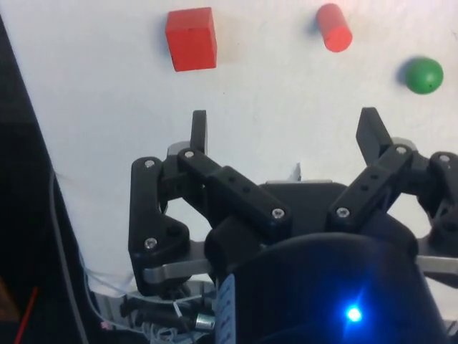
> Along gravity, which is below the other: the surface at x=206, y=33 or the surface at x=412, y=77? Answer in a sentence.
The surface at x=412, y=77 is lower.
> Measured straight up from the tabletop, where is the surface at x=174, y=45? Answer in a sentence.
Its height is 5.1cm.
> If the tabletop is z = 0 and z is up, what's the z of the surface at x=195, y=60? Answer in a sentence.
It's 5.2cm up.
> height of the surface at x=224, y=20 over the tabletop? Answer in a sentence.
Its height is 0.0cm.
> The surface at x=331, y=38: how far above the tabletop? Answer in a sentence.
It's 6.1cm up.
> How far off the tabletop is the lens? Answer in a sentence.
It's 50.2cm up.
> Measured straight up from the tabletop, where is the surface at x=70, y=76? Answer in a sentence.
Its height is 0.0cm.
